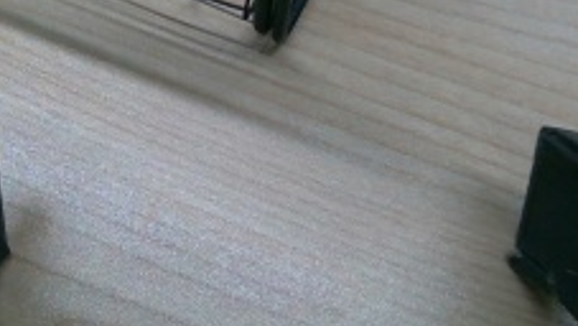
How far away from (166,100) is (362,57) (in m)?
0.040

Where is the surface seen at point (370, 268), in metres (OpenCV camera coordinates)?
(0.013, 0.017, 0.096)

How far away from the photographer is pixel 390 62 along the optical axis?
113 mm

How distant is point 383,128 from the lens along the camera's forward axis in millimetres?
107

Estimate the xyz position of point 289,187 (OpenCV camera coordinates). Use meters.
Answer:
(0.000, 0.004, 0.100)

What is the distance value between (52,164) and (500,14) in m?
0.096

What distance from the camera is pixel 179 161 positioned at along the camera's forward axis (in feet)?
0.325

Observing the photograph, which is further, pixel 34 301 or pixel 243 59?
pixel 243 59

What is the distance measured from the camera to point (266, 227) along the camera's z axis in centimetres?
9.6

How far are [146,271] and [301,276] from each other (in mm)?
26

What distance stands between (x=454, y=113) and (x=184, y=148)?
52mm

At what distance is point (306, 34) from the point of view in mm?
113

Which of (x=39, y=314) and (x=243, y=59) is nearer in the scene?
(x=39, y=314)

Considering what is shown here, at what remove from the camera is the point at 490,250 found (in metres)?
0.100

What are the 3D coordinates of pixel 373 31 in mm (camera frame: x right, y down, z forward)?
(17, -27, 115)

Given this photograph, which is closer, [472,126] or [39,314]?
[39,314]

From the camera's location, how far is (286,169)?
101 mm

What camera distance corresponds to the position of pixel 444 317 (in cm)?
9.5

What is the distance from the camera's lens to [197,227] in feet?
0.311

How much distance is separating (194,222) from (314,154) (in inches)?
0.99

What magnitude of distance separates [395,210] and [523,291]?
23mm
